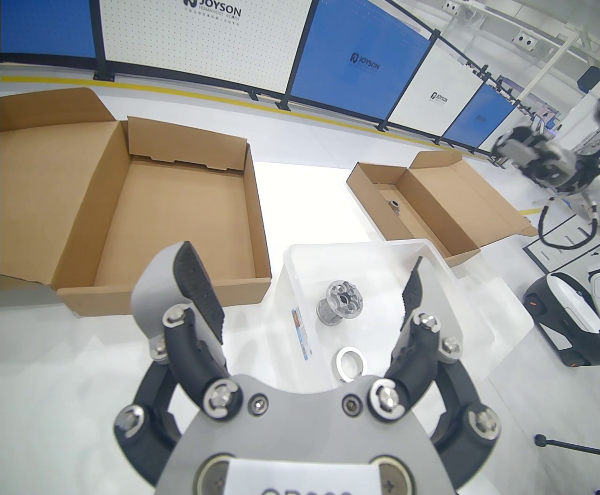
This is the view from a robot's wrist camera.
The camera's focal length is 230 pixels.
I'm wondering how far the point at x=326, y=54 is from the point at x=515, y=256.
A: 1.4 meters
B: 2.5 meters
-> B
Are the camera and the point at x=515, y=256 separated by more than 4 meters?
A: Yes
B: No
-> B
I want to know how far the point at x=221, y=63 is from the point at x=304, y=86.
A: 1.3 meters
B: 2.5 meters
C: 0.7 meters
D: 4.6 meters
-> C
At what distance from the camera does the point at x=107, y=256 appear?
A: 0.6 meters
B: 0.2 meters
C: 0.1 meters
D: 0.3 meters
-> D
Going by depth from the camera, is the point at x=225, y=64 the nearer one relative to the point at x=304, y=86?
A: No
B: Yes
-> B
